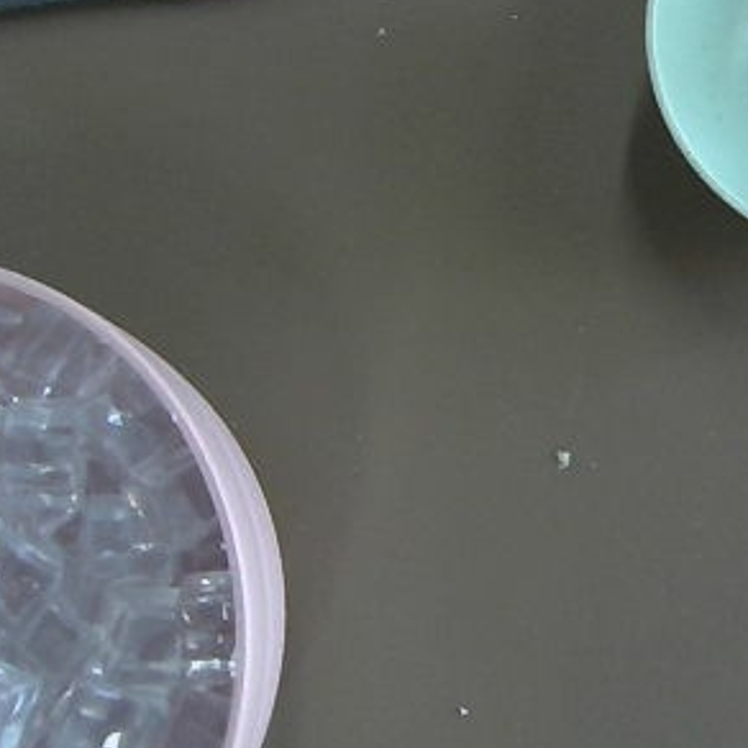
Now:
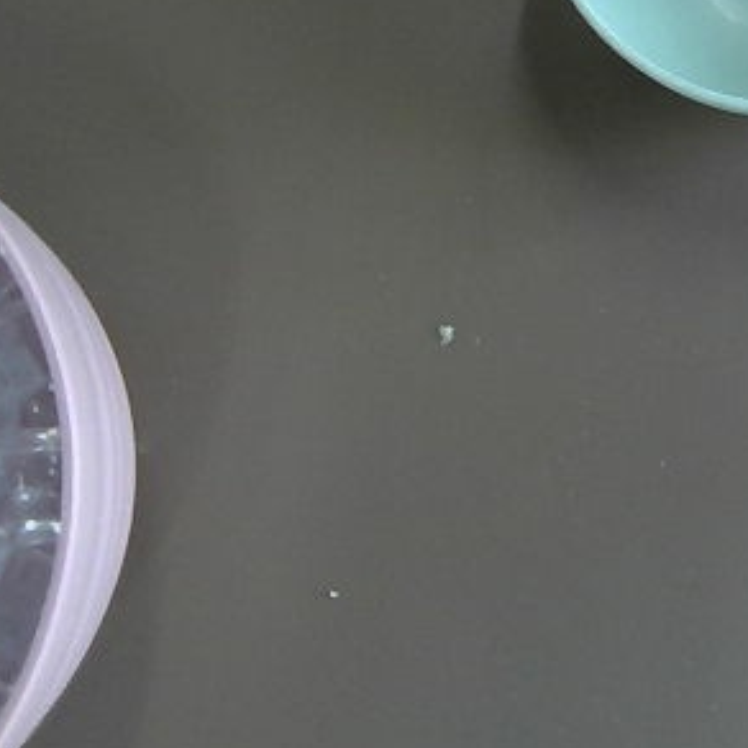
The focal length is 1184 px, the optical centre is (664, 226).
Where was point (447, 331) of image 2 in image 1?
[565, 456]
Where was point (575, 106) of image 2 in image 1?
[679, 238]
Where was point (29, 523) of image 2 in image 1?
[196, 663]
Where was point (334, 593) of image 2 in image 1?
[464, 710]
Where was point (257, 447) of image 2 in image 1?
[388, 570]
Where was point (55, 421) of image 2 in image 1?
[221, 568]
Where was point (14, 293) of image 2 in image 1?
[178, 446]
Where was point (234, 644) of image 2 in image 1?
out of view
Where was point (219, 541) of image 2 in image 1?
[354, 661]
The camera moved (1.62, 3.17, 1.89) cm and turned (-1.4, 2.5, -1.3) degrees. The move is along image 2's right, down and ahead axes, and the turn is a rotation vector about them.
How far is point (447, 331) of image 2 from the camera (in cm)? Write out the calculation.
Same point in image 1: (565, 456)
Lens distortion: small
Corrected for the turn = (565, 456) rotated by (1.4, -2.5, 1.3) degrees = (508, 424)
Disparity in y = 424 - 331 = 93 px
Pixels from centre = 424 - 226 = 198 px
Depth = (focal length * move down - pixels from centre * move ahead) / disparity = (1184 * 3.17 - 198 * 1.89) / 93 = (3753.28 - 374.22) / 93 = 3379.06 / 93 = 36.3 cm
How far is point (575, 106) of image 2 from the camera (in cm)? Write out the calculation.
Same point in image 1: (679, 238)
Lens distortion: small
Corrected for the turn = (679, 238) rotated by (1.4, -2.5, 1.3) degrees = (627, 209)
Disparity in y = 209 - 106 = 103 px
Pixels from centre = 209 - 226 = -17 px
Depth = (focal length * move down - pixels from centre * move ahead) / disparity = (1184 * 3.17 - (-17) * 1.89) / 103 = (3753.28 - (-32.13)) / 103 = 3785.41 / 103 = 36.8 cm
